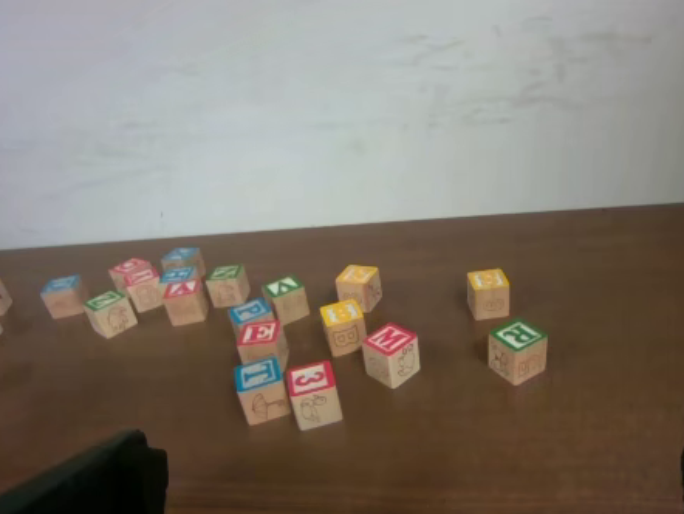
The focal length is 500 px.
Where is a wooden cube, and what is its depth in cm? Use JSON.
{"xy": [392, 358], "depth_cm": 35.2}
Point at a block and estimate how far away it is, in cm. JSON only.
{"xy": [519, 341], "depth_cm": 34.6}
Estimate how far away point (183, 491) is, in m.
0.301
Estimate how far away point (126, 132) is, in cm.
59.1
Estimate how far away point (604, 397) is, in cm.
33.6
